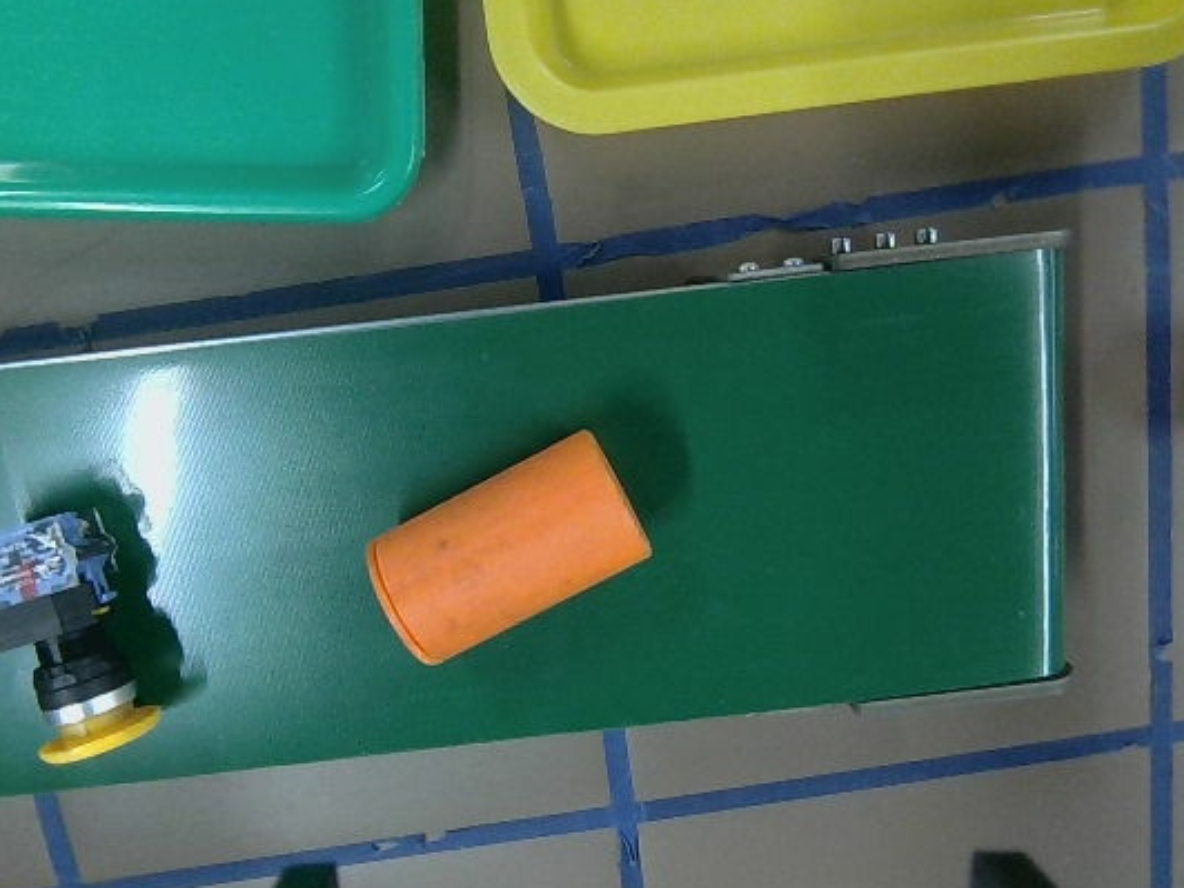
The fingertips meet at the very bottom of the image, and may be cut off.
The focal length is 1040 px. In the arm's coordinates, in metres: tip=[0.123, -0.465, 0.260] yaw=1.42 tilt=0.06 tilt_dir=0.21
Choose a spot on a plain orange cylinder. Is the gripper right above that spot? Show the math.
Plain orange cylinder: at (550, 528)
Going straight down, the gripper lands at: (597, 592)
Gap right in the image ≈ -0.015 m
Gap up in the image ≈ 0.023 m
Image right, in the arm's axes = (cos(yaw), sin(yaw)) = (cos(1.42), sin(1.42)) = (0.150, 0.989)
Image up, in the arm's axes = (-sin(yaw), cos(yaw)) = (-0.989, 0.150)
Move = gap right × image right + gap up × image up = -0.015 × (0.150, 0.989) + 0.023 × (-0.989, 0.150) = (-0.025, -0.011) m
New position = tip + move = (0.123, -0.465) + (-0.025, -0.011) = (0.098, -0.476) m
Distance to move = √((-0.025)² + (-0.011)²) = 0.027 m
Lined up (within 0.02 m)? 0.027 ≥ 0.02, so no
